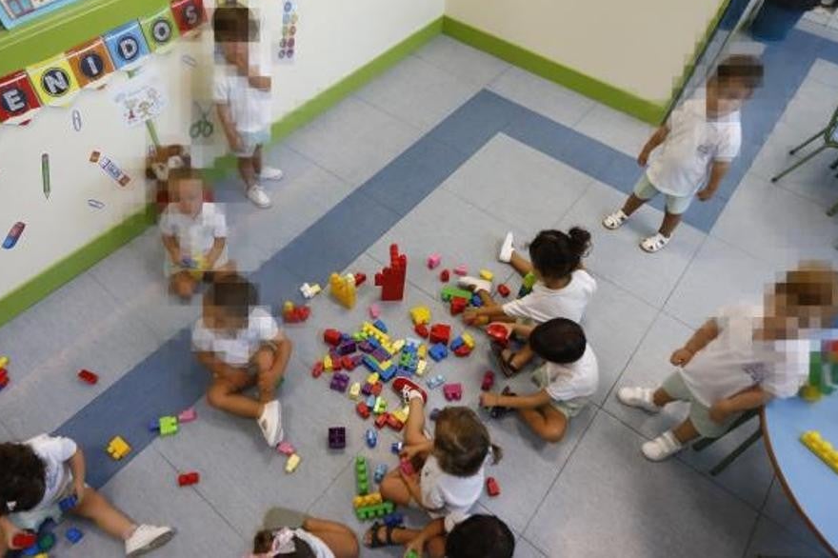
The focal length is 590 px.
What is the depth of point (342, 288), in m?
3.016
